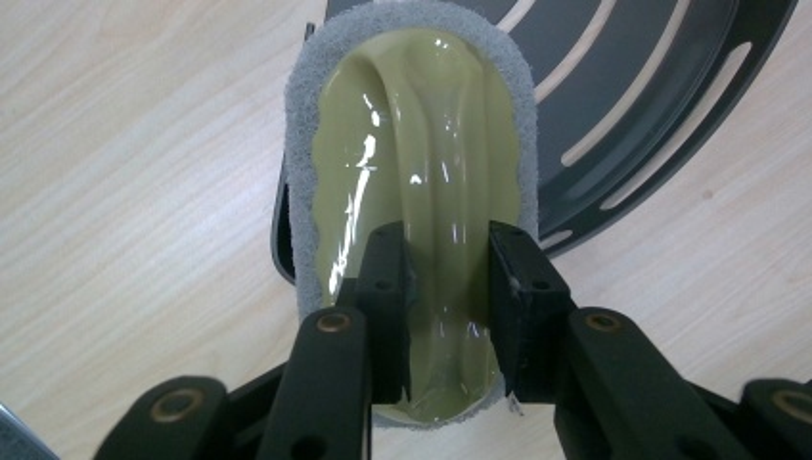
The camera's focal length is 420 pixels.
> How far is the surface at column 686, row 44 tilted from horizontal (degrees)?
6
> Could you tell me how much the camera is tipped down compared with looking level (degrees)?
80
